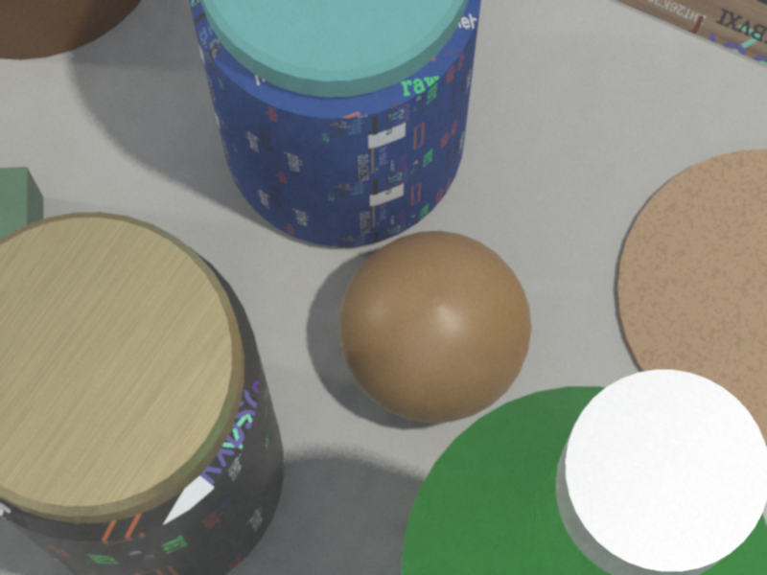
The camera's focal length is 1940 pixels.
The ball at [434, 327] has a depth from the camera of 21 inches.
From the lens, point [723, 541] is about 11 inches away.
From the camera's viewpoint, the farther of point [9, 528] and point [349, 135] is point [9, 528].
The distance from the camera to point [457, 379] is 22 inches.
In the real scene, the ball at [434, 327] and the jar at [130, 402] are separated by 5 inches, point to point.
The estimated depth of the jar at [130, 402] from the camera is 18 inches.
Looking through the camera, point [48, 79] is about 25 inches away.
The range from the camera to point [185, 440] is 17 inches.
